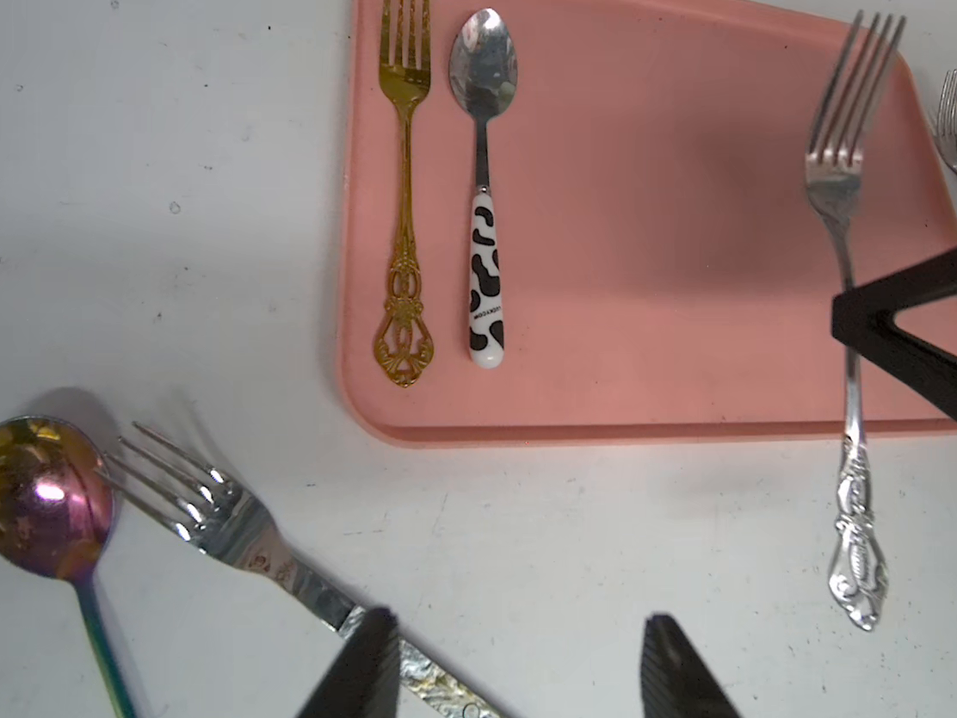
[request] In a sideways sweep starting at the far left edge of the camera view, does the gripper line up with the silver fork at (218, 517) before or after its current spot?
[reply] before
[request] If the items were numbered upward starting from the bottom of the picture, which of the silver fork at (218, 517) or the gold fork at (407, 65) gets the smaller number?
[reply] the silver fork
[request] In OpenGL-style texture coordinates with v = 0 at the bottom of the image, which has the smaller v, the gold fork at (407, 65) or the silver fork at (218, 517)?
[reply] the silver fork
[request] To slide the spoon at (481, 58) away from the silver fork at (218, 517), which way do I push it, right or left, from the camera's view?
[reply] right
